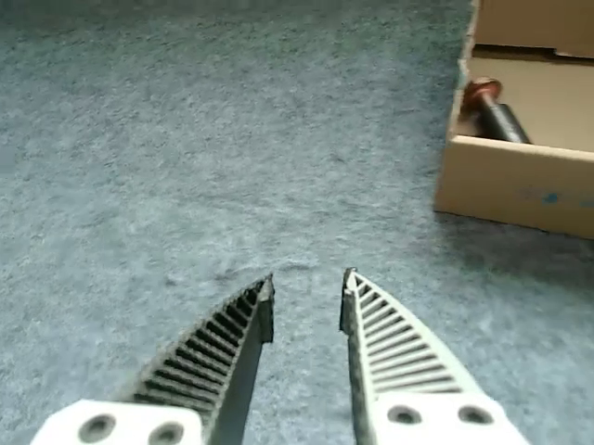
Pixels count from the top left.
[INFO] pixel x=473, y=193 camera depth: 19.1 centimetres
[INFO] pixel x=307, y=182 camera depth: 23.5 centimetres
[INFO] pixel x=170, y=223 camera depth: 23.3 centimetres
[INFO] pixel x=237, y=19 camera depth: 34.0 centimetres
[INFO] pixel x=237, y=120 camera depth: 27.3 centimetres
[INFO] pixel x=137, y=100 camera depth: 30.1 centimetres
